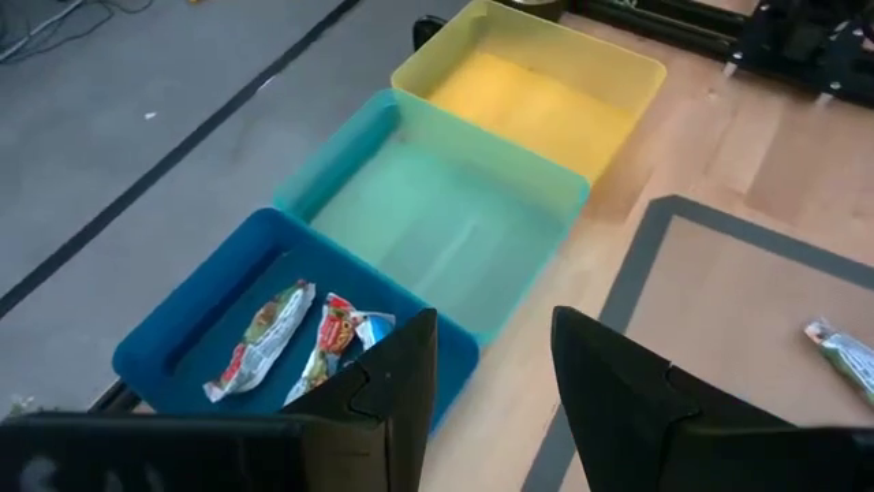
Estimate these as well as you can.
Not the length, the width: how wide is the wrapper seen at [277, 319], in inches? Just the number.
1.4
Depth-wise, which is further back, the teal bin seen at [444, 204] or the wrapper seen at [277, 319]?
teal bin
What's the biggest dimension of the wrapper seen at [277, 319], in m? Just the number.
0.123
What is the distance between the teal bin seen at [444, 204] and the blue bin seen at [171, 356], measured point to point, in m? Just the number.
0.305
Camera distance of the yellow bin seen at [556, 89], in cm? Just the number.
55.9
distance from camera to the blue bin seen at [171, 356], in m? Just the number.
0.408
